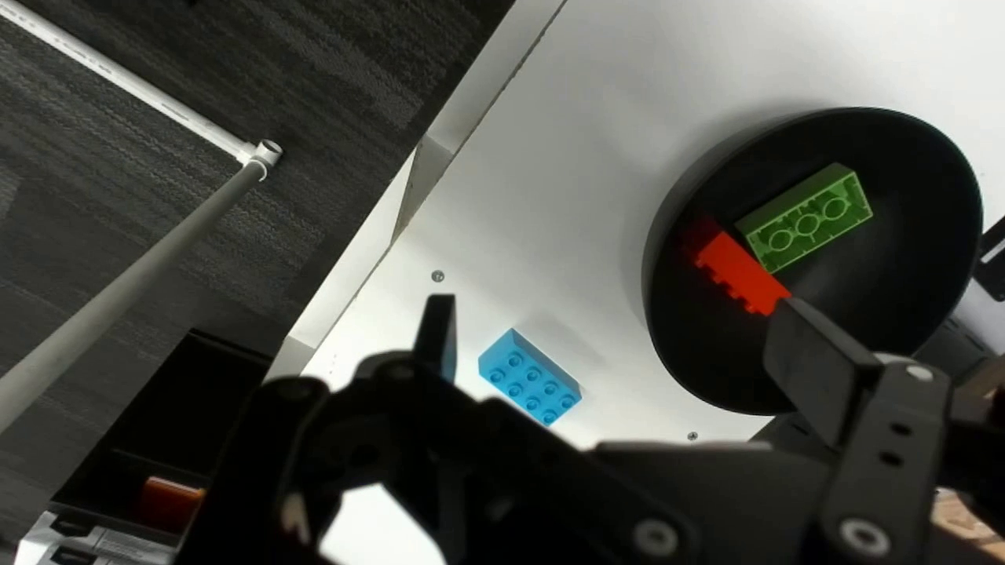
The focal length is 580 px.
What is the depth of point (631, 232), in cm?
34.8
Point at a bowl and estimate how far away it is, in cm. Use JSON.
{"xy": [915, 271], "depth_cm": 32.8}
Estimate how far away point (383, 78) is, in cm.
103.4
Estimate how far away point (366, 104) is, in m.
1.050
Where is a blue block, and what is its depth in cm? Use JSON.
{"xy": [531, 377], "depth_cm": 37.1}
